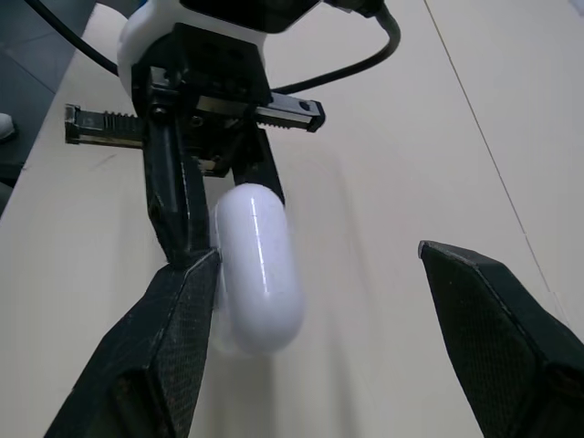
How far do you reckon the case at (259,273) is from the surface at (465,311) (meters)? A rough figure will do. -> 0.05m
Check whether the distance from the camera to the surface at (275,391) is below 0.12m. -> nope
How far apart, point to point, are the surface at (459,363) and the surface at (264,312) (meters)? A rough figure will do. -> 0.05m
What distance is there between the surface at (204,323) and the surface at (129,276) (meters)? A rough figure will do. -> 0.13m
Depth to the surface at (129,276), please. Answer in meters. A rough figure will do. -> 0.20m
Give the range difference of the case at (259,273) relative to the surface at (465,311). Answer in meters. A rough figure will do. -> 0.02m
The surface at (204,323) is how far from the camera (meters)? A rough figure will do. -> 0.09m
